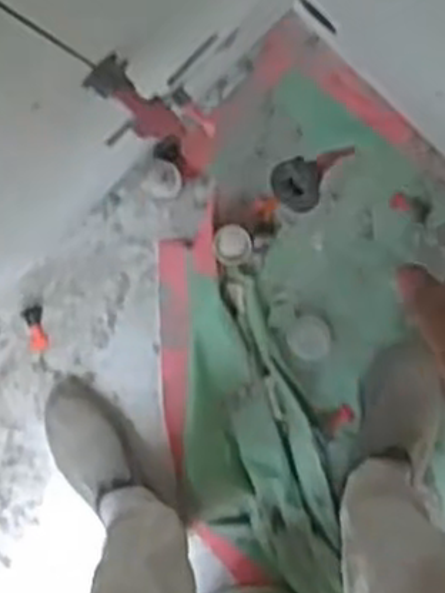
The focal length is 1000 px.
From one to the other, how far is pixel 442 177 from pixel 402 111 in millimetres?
109

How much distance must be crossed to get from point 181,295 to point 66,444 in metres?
0.251

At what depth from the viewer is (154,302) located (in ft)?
4.719

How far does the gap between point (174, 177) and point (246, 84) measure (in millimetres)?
173

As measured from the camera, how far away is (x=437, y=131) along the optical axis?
4.476 feet

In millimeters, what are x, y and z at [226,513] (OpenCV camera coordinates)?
(7, 299, 1450)

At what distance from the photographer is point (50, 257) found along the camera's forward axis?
142.8cm

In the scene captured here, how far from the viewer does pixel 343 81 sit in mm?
1380

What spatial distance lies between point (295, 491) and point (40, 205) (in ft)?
1.732

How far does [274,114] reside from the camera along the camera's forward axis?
55.04 inches

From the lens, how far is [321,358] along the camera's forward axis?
1.429m

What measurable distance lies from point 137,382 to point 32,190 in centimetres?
30.6

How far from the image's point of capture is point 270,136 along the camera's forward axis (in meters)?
1.401

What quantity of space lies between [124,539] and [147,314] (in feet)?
1.021

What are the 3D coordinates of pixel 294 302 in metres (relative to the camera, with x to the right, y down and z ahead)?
(0.102, 0.008, 1.425)

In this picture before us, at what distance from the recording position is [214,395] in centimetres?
142.1

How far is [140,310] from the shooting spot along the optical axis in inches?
56.78

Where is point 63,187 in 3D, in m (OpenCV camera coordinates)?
(-0.218, -0.152, 1.401)
